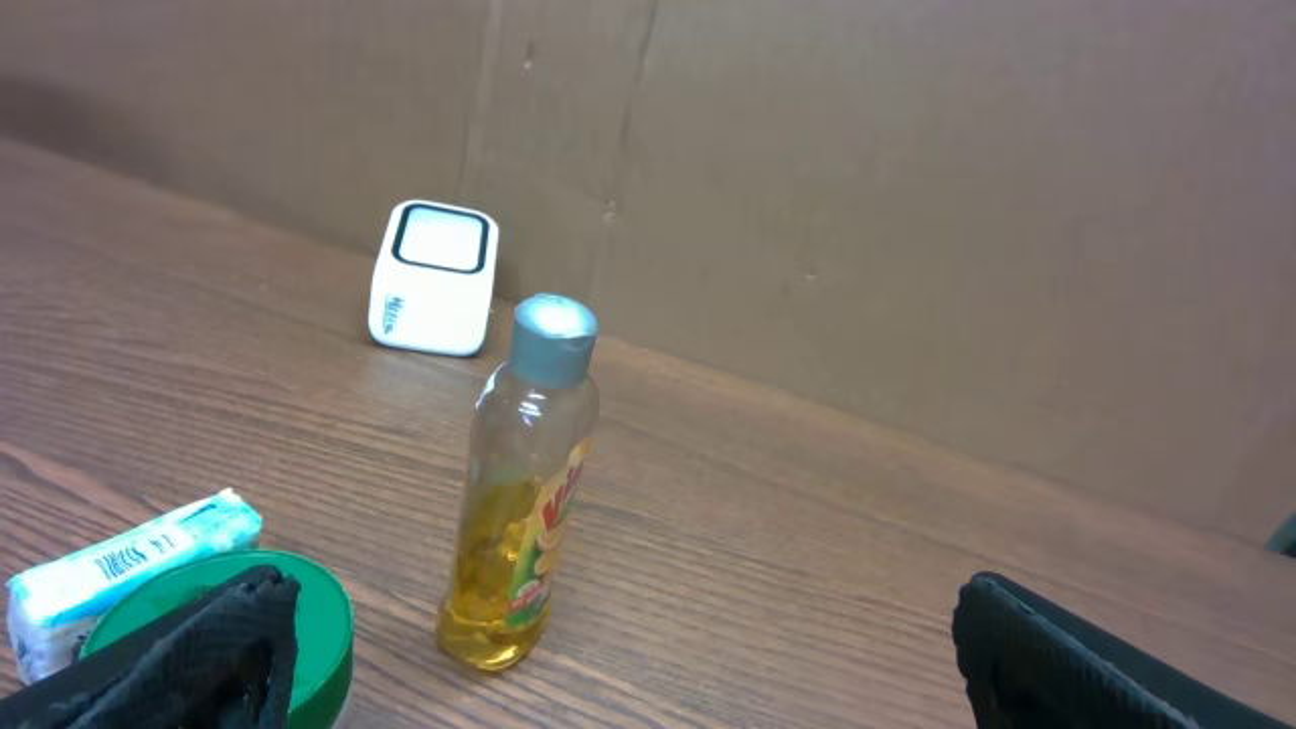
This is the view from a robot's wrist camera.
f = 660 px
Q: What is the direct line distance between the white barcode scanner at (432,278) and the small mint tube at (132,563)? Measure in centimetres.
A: Roughly 30.7 centimetres.
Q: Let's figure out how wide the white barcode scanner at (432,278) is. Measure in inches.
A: Somewhere near 3.6 inches.
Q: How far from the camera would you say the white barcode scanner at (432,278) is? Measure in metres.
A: Somewhere near 0.506 metres.
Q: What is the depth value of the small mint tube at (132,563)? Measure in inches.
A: I'd say 9.1 inches.
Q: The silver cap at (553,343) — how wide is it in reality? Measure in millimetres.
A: The silver cap at (553,343): about 29 millimetres.
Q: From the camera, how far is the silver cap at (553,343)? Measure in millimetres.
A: Around 231 millimetres.
